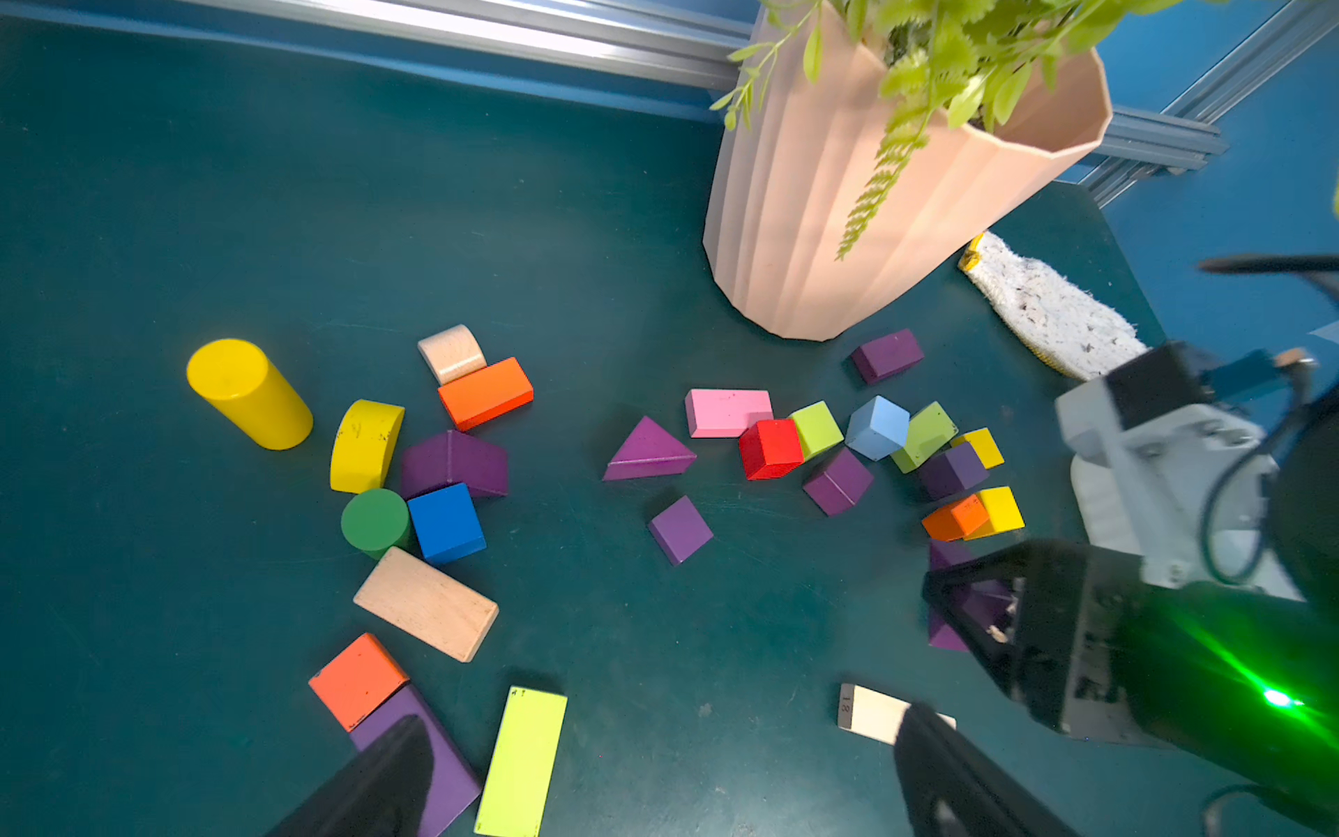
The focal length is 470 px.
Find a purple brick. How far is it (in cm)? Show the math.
Position in the image: (844, 478)
Endpoints: (818, 505), (861, 464)
Size in the image = √((861 − 818)² + (505 − 464)²) = 59 px
Real size ≈ 3.8 cm
Depth = focal length × real size ÷ size in the image = 470 × 3.8 ÷ 59 = 30.3 cm
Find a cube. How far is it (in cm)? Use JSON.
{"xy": [876, 428], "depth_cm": 33.2}
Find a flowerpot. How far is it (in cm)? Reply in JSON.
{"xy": [797, 164], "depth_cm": 25.1}
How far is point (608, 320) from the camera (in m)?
0.34
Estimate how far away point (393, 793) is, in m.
0.08
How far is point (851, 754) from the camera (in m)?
0.29
